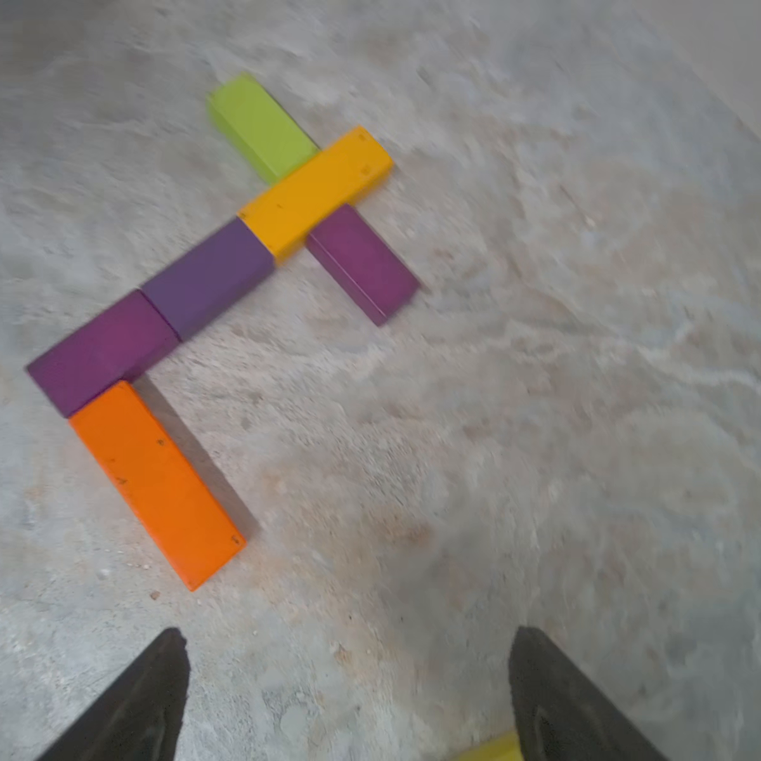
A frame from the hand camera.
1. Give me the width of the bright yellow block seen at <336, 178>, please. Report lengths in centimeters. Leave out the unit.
3.1
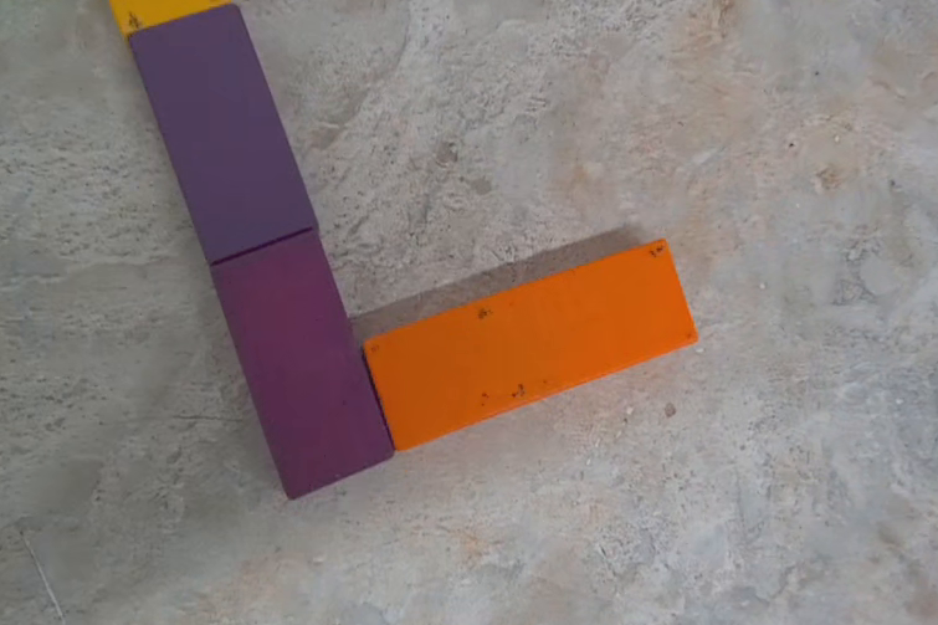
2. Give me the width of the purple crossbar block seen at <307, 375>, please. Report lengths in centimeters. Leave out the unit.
2.8
